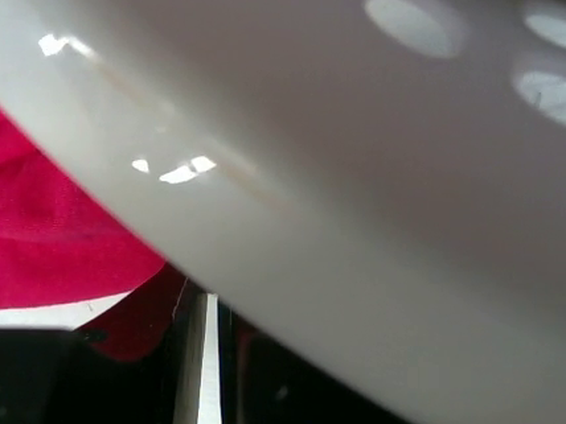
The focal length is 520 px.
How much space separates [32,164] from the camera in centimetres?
17.2

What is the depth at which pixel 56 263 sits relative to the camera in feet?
0.611

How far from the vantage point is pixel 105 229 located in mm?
170

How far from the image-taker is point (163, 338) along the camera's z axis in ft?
0.238

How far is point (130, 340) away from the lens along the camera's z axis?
7.3cm

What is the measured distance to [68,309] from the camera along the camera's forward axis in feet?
0.667

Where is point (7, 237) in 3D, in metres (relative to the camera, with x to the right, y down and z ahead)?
(-0.102, 0.010, 0.184)

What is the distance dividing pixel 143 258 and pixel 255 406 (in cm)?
14.5

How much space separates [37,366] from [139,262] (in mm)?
144

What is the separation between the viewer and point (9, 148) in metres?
0.170

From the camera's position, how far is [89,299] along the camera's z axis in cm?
19.2

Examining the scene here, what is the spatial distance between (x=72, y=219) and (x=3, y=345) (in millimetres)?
150

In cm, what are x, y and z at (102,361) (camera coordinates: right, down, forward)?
(-1.3, 1.1, 3.8)

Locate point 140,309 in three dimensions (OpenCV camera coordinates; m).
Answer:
(-0.025, 0.017, 0.088)

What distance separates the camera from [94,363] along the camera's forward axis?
3.6 centimetres
